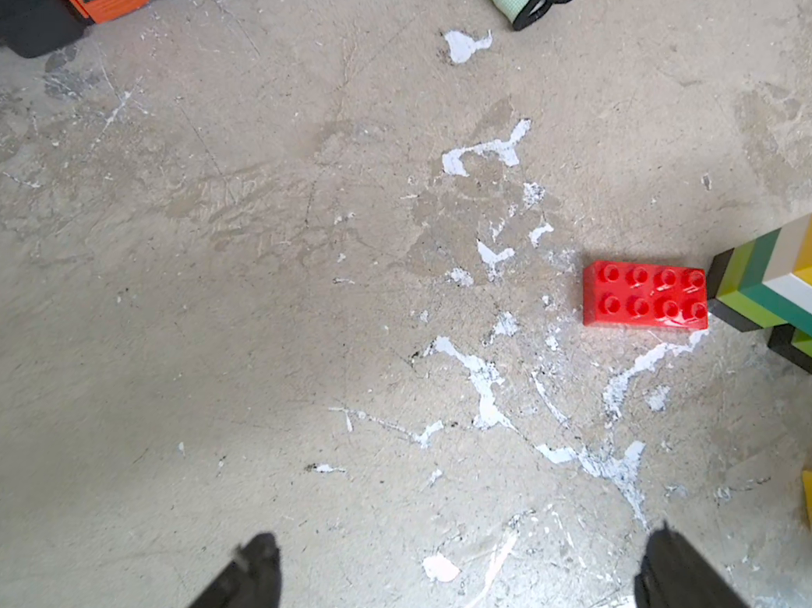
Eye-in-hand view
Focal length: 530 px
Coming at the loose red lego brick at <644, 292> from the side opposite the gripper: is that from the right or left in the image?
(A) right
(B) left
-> (A) right
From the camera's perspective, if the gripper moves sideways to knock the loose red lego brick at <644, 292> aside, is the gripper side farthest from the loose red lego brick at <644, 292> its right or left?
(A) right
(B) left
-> (B) left
